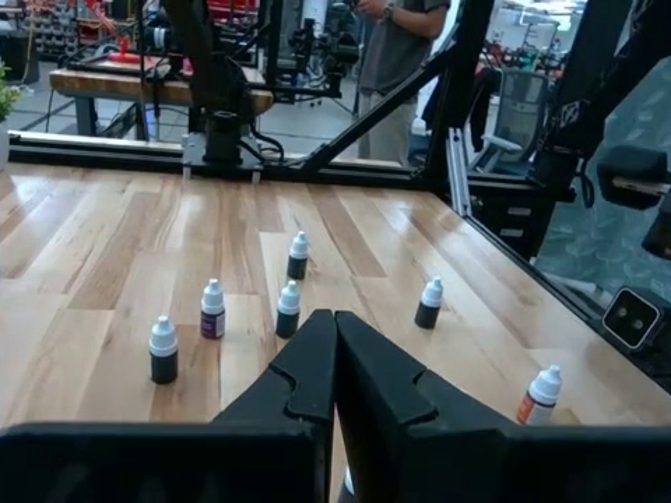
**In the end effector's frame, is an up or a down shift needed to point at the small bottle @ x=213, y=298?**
Down.

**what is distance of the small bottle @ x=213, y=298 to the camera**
Approximately 351 mm.

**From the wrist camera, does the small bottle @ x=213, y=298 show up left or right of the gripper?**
Left.

